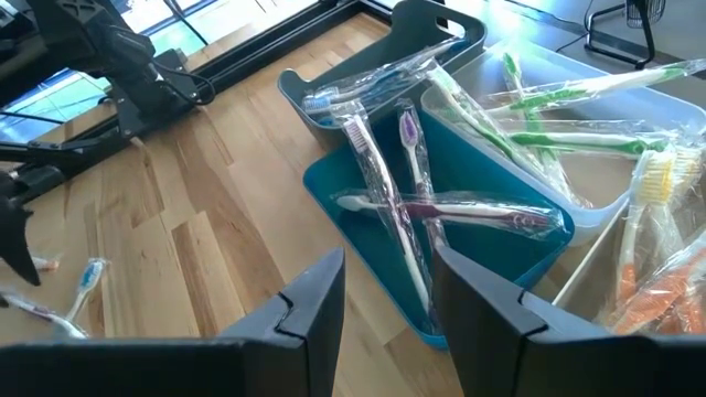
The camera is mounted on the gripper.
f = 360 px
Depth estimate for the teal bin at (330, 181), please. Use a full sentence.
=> From where the picture was taken, the teal bin at (330, 181) is about 0.329 meters away.
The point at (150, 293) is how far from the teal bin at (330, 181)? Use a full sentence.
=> The straight-line distance between the teal bin at (330, 181) and the point at (150, 293) is 0.220 meters.
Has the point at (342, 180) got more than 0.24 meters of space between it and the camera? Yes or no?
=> Yes.
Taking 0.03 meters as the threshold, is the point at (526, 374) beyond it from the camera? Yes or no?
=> Yes.
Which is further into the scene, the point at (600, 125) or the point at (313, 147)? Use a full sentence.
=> Out of the point at (600, 125) and the point at (313, 147), the one further from the camera is the point at (313, 147).
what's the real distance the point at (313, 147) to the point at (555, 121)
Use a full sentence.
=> The vector from the point at (313, 147) to the point at (555, 121) has a length of 0.258 meters.
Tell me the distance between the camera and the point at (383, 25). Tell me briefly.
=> The point at (383, 25) is at a depth of 0.559 meters.
